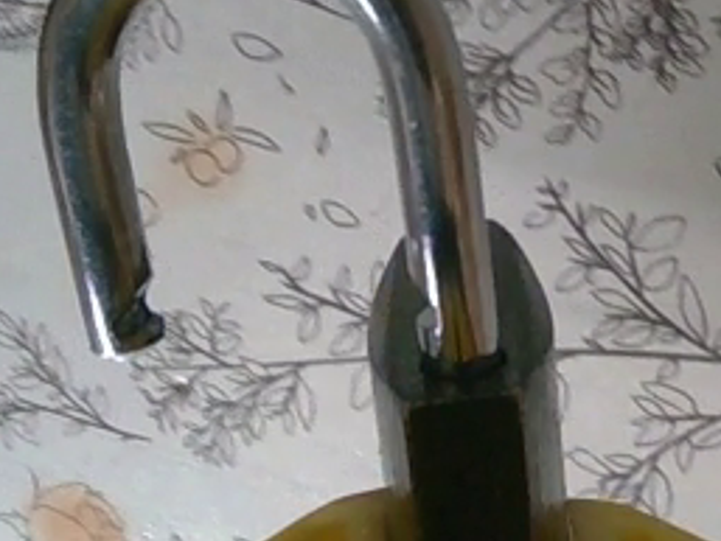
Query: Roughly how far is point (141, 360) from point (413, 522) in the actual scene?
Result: Around 3.6in.
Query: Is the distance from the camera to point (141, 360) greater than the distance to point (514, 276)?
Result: yes
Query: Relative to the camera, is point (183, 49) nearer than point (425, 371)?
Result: no
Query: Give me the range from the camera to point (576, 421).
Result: I'd say 5.4in.
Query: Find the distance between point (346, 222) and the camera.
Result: About 5.6in.
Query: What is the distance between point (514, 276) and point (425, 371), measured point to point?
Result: Roughly 0.5in.
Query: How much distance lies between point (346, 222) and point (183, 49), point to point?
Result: That's roughly 1.2in.
